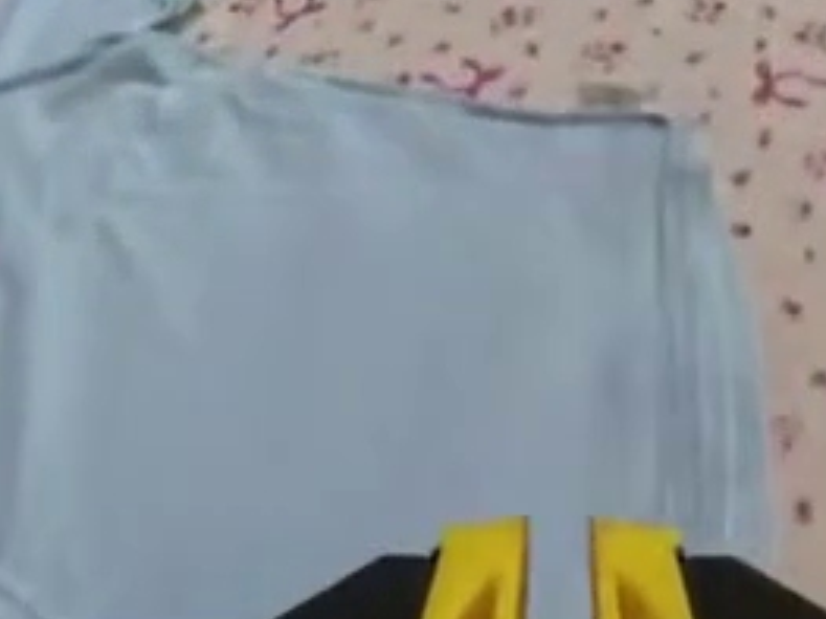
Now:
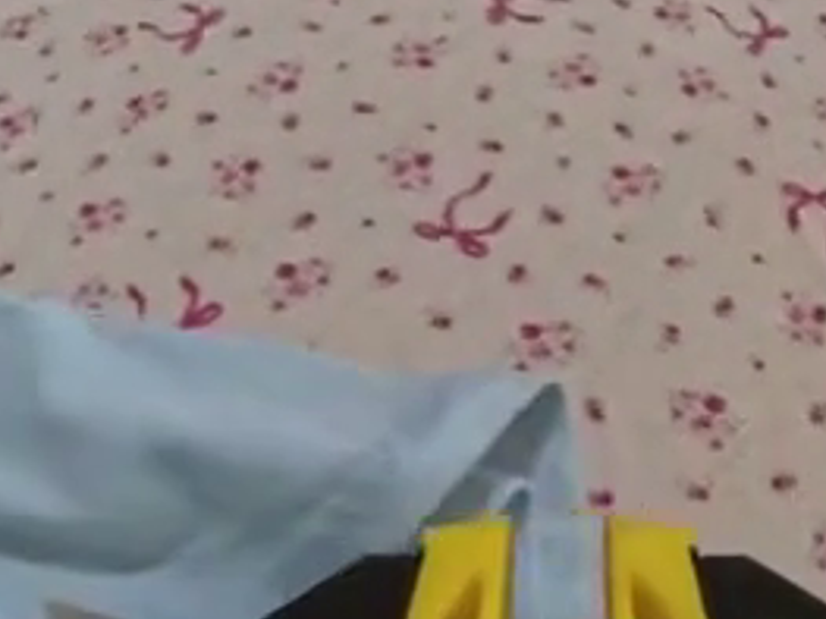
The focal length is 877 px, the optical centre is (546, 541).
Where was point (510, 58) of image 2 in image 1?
[770, 141]
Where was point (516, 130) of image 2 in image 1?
[767, 216]
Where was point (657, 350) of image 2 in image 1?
out of view
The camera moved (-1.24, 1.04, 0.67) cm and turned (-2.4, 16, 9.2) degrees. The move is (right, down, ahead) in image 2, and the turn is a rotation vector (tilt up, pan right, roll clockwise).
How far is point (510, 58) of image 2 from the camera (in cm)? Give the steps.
Same point in image 1: (770, 141)
Lens distortion: too large to triangulate
Depth ~ 25.9 cm
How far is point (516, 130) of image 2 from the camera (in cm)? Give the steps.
Same point in image 1: (767, 216)
Lens distortion: too large to triangulate
Depth ~ 24.9 cm
